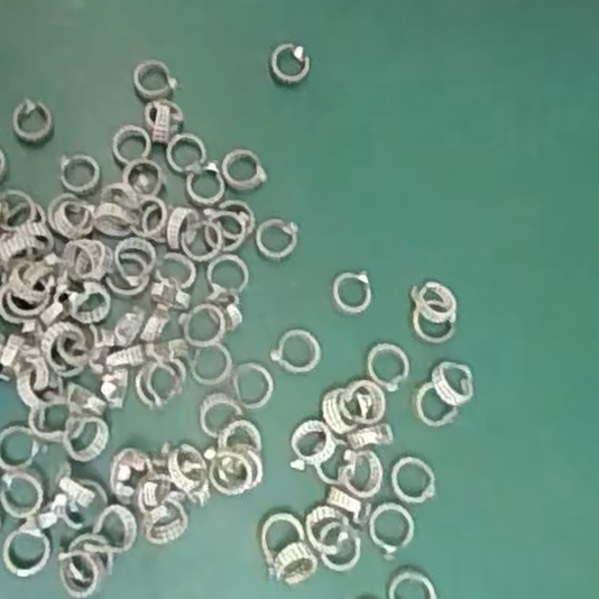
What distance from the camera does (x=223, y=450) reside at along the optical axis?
0.795ft

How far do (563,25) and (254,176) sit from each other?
0.409 ft

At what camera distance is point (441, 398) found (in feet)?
0.855

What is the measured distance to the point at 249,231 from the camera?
258 mm

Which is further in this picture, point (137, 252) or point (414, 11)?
point (414, 11)

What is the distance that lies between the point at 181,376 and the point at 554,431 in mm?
113

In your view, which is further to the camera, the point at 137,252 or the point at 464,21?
the point at 464,21

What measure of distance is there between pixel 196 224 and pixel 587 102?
0.140m

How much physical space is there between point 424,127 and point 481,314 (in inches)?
2.52

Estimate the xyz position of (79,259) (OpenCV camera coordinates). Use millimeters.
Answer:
(-65, -12, 244)

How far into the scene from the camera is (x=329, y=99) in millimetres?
280

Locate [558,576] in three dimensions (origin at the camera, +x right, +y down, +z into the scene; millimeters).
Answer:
(72, 76, 266)

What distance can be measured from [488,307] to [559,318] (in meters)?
0.023

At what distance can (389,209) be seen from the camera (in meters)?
0.277

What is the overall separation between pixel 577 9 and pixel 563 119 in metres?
0.041

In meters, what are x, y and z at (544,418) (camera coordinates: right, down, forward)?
(0.072, 0.034, 0.272)

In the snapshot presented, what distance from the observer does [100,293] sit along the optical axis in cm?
24.6

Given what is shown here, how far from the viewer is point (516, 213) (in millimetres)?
283

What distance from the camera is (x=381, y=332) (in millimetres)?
262

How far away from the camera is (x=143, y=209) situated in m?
0.253
